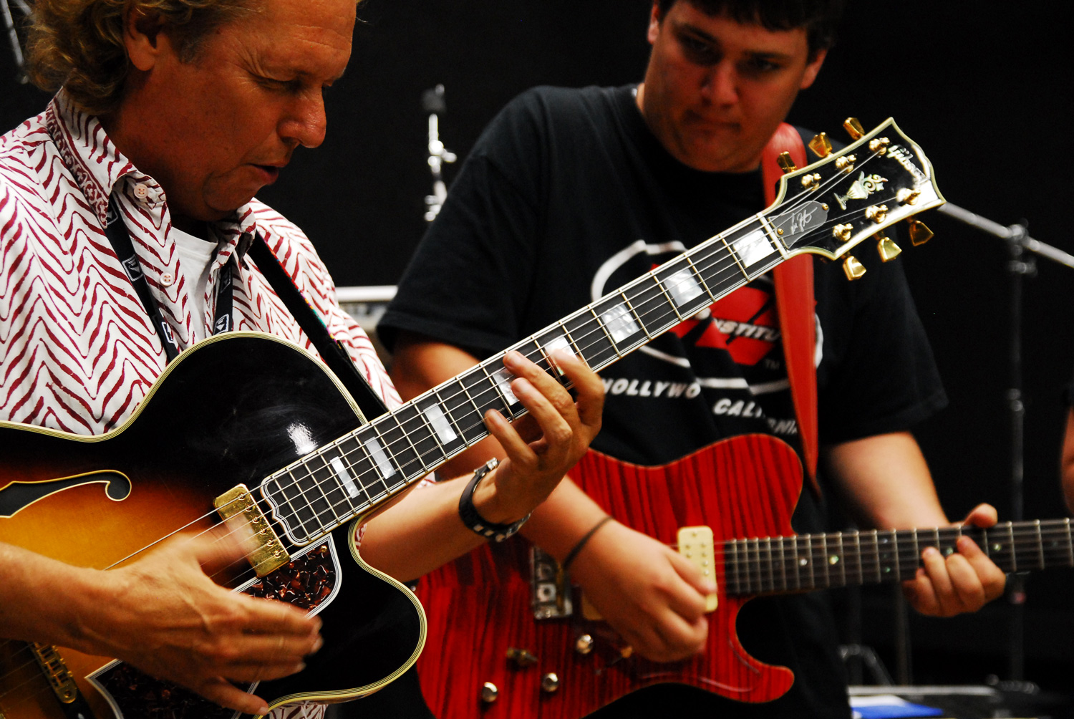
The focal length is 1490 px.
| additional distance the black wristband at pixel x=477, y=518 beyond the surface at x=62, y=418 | 18.0 centimetres |
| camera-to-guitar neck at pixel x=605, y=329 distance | 124.7 centimetres |
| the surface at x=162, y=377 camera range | 105.0 centimetres |
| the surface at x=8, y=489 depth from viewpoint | 101.7 centimetres |
